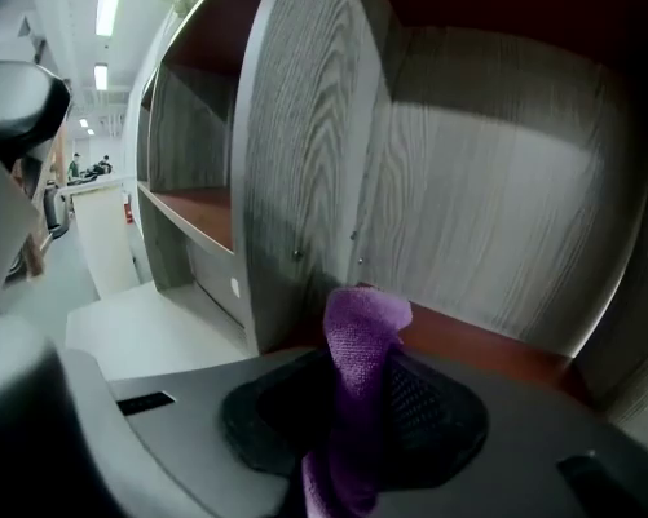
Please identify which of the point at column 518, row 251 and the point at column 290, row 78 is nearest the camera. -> The point at column 290, row 78.
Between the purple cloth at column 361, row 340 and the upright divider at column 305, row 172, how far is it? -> 0.090 meters.
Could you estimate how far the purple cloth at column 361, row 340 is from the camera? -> 0.092 meters.
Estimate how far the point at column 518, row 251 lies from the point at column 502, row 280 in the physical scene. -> 0.030 meters.
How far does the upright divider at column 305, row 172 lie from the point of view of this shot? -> 0.097 meters.
